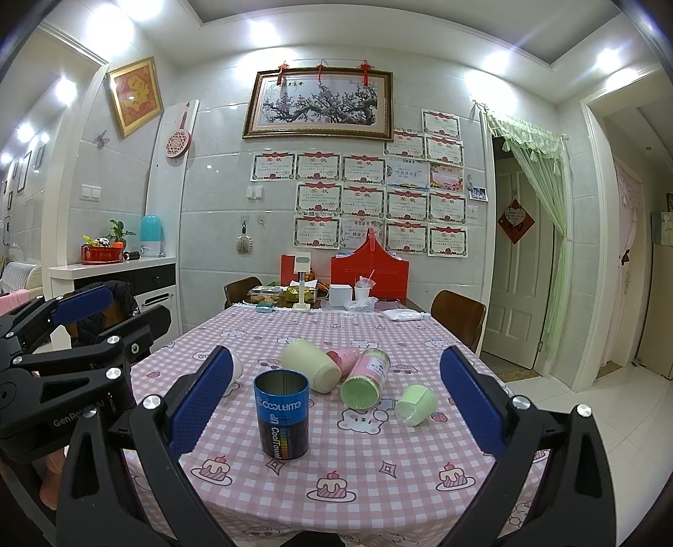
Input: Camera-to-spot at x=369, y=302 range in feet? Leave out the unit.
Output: 3.5
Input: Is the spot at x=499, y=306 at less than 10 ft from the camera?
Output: Yes
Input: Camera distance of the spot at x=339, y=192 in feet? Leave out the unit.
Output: 4.9
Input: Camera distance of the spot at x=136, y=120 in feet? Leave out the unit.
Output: 3.8
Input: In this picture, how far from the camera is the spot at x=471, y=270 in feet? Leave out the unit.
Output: 5.0
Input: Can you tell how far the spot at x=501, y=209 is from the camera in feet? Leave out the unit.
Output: 6.9
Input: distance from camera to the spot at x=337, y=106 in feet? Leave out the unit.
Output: 4.6
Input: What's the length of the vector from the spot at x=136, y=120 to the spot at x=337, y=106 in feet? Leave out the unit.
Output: 4.6
